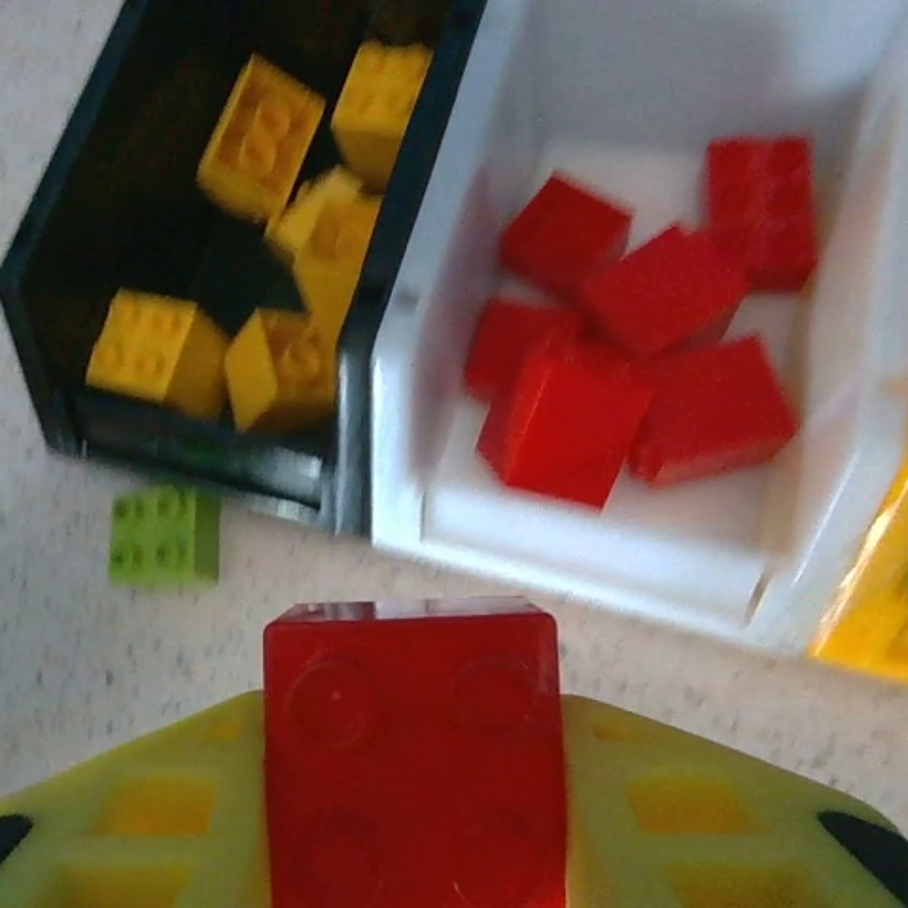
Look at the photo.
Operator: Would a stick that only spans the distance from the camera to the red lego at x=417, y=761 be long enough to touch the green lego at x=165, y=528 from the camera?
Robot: no
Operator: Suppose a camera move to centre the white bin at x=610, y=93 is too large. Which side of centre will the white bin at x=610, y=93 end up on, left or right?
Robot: left
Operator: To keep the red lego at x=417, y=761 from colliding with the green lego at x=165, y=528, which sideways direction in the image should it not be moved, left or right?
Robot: left
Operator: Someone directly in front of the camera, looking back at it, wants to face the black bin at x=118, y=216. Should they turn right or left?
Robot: right
